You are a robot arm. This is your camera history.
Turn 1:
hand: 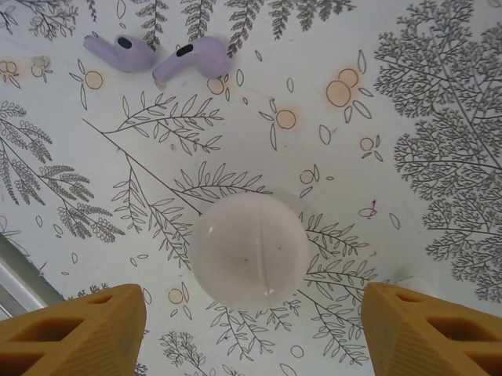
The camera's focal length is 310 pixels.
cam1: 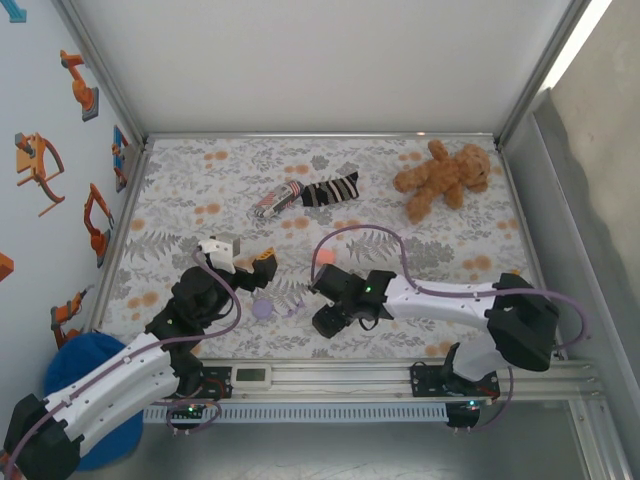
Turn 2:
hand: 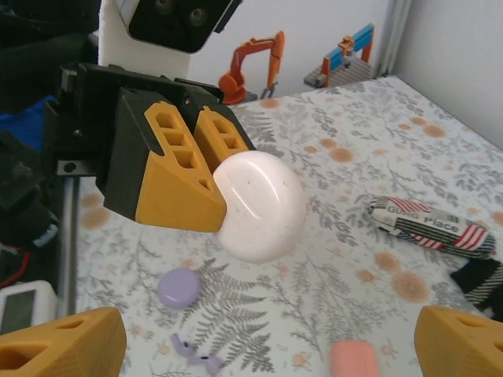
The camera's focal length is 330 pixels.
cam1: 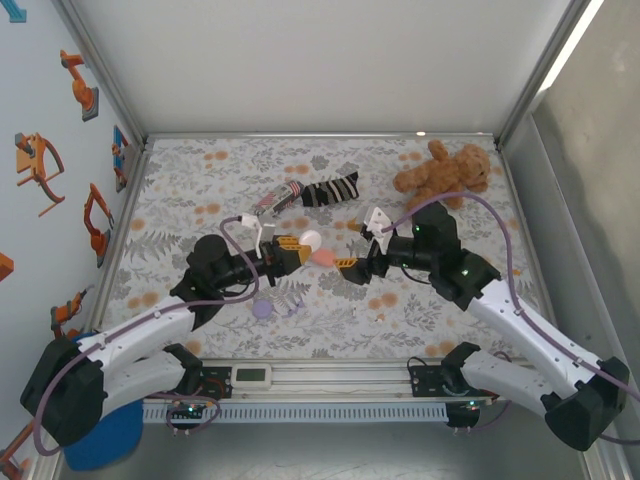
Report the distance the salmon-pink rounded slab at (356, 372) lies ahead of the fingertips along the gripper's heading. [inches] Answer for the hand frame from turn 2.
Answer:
Around 5.6 in.
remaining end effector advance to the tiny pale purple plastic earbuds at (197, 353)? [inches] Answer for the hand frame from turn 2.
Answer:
Around 6.9 in.
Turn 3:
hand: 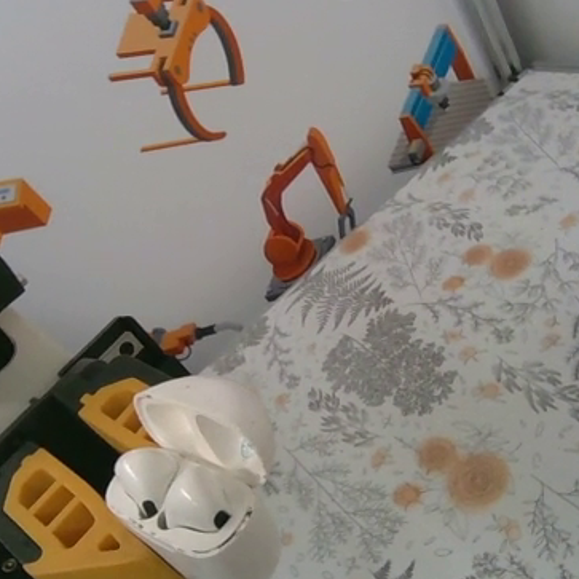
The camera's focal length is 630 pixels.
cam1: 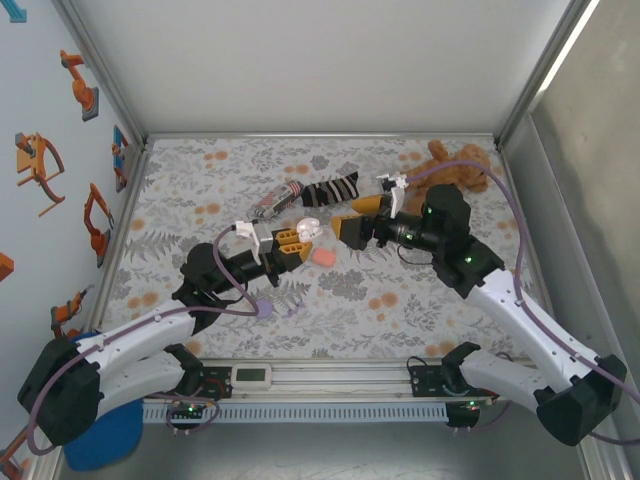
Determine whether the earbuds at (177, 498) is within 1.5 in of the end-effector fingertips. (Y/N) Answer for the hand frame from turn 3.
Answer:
N.
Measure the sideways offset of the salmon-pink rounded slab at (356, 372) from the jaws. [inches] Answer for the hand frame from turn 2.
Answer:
Right 3.3 in.
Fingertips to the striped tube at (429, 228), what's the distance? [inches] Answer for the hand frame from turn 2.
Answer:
Around 15.4 in.
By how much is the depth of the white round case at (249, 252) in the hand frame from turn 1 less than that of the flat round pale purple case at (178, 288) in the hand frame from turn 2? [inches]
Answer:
9.8 in.
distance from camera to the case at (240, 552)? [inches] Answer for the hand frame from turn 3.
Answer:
Around 6.0 in.
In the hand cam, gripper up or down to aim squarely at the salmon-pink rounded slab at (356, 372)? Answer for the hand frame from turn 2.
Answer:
Down.
